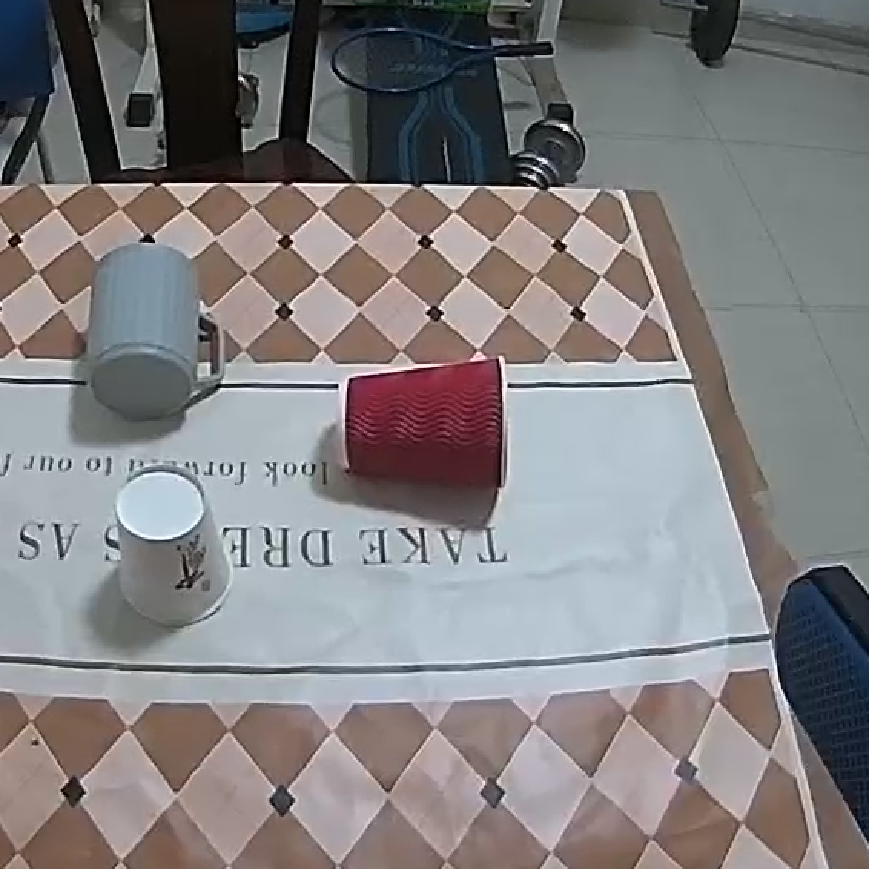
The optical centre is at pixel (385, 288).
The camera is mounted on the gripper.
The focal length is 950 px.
Suppose the camera sits at the origin with axes x right, y down, z forward. Where, in cm, is the printed sprig? (-11.9, 14.3, 52.1)
Express the location of the grey handled mug relative to the camera as a 3D vector in cm, with the axes being x right, y down, z forward. (-16.0, 2.5, 64.3)
